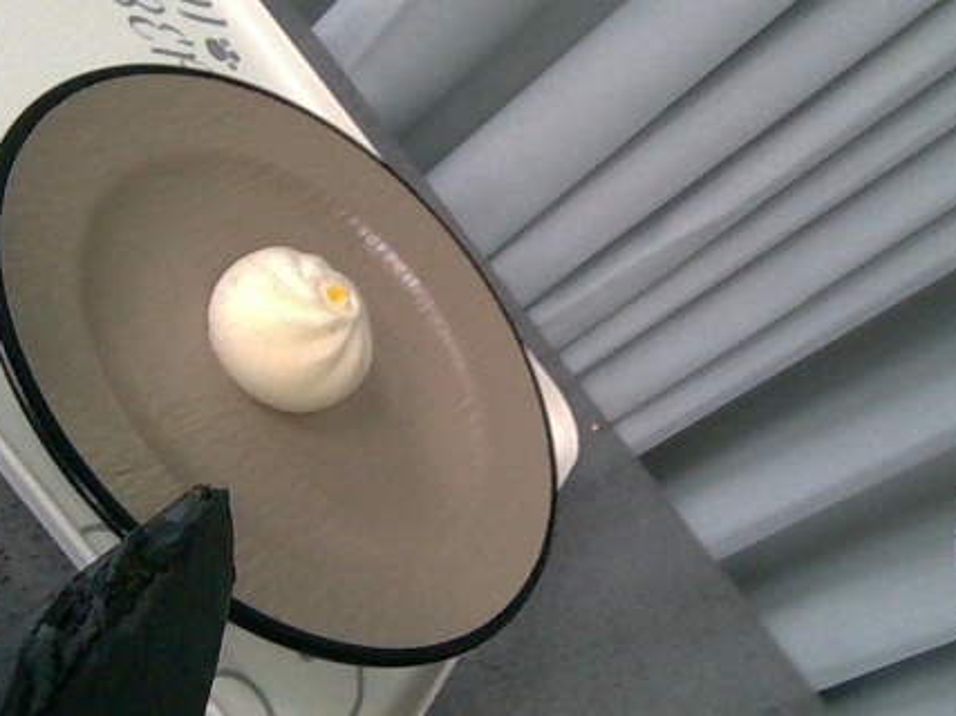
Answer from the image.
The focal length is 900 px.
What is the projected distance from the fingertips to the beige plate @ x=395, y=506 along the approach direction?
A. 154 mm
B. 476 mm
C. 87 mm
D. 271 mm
A. 154 mm
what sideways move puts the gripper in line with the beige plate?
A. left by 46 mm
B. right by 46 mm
A. left by 46 mm
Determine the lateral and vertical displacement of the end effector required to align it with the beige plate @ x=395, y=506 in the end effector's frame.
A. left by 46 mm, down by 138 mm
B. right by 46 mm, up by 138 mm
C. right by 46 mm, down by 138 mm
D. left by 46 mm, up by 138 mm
A. left by 46 mm, down by 138 mm
